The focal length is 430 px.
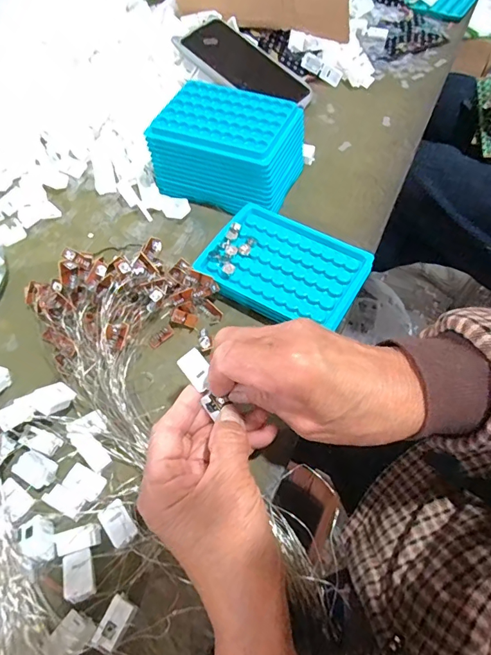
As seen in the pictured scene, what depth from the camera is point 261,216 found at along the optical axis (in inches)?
16.02

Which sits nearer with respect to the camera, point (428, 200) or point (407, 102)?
point (407, 102)

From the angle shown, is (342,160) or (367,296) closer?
(342,160)

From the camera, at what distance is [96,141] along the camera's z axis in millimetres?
477

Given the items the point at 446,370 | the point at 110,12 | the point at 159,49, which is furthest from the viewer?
the point at 110,12

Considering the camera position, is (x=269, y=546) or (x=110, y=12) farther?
(x=110, y=12)

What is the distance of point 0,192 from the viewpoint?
459 mm

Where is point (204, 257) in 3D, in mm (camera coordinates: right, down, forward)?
(-37, -63, 380)

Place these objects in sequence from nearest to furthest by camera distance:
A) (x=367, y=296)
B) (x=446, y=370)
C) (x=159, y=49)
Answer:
(x=446, y=370)
(x=159, y=49)
(x=367, y=296)

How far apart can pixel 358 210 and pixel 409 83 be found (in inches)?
9.36

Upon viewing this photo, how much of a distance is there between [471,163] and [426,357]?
0.487 meters

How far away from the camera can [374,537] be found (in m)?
0.401

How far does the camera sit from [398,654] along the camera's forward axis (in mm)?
299

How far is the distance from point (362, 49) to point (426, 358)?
48.6 centimetres

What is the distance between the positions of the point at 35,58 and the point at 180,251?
364mm

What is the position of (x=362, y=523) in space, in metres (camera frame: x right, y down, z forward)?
(0.121, 0.204, 0.443)

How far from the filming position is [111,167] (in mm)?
466

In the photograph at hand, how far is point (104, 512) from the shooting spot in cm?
28.3

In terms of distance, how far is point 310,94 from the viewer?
53.0cm

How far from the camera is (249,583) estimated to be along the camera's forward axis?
0.723ft

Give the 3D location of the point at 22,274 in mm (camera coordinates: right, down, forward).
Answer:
(-212, -50, 405)

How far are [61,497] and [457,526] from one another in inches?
12.04

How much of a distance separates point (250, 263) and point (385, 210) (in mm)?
161
